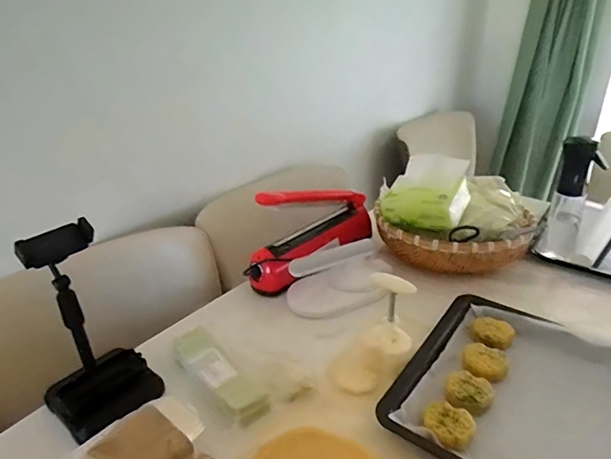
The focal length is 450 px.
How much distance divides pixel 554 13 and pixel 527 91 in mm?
257

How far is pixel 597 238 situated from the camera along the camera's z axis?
0.903 m

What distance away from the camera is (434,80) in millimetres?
1707

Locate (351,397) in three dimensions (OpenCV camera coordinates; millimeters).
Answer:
(61, 222, 591)

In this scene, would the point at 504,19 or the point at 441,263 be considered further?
the point at 504,19

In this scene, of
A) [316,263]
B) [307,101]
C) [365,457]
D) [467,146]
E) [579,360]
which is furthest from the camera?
[467,146]

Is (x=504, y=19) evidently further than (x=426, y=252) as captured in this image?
Yes

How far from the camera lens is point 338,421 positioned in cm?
58.1

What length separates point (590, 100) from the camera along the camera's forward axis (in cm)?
156.9

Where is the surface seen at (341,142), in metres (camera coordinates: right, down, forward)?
(0.134, -0.327, 1.673)

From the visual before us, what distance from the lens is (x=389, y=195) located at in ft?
2.765

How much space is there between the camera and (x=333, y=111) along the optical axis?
153.7cm

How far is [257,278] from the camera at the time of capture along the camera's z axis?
803 mm

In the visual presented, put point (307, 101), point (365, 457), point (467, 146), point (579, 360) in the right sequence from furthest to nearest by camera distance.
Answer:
1. point (467, 146)
2. point (307, 101)
3. point (579, 360)
4. point (365, 457)

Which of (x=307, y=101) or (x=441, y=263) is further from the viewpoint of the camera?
(x=307, y=101)

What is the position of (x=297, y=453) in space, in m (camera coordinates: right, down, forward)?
(-0.009, 0.246, 0.492)

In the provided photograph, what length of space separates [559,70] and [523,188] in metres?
0.435

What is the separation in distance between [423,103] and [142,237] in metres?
1.298

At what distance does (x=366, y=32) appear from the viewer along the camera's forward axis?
1388 mm

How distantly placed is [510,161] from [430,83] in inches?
17.03

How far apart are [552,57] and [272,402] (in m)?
1.559

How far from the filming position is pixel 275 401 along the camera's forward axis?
584 mm

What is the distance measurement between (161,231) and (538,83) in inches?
56.62
